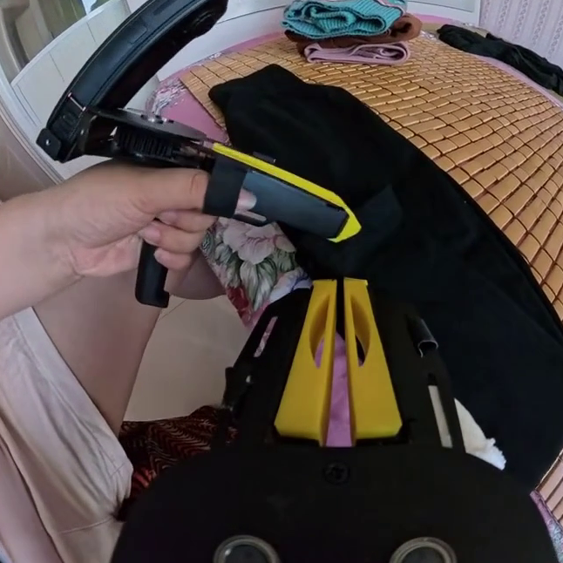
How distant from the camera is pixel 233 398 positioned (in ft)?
0.229

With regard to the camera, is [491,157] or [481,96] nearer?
[491,157]

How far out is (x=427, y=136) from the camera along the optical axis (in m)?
0.267

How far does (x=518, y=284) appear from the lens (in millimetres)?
162

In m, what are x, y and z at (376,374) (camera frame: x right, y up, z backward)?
(0.028, -0.029, -0.067)

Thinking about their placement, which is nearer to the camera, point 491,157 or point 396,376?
point 396,376

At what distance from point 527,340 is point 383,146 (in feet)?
0.897

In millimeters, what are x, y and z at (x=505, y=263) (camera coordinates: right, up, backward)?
(222, 19, -173)

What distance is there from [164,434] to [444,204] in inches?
21.72

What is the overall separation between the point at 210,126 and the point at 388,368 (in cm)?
47.6

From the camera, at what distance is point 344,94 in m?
0.305

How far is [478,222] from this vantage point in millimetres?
196

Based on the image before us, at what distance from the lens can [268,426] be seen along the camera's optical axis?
0.060 m

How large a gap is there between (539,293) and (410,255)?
0.152 m

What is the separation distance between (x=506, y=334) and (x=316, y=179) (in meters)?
0.256

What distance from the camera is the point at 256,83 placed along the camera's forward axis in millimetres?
393

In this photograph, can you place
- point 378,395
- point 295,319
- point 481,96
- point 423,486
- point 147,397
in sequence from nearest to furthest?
1. point 423,486
2. point 378,395
3. point 295,319
4. point 481,96
5. point 147,397

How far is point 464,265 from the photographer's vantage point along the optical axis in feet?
0.605

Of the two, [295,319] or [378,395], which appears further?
[295,319]

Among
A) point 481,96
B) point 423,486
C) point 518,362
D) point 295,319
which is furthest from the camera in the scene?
point 481,96

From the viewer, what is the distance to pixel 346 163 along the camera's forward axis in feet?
0.853

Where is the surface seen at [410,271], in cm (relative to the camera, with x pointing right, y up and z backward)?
(11.4, 0.9, -19.5)

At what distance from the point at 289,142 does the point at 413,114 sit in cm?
21.6
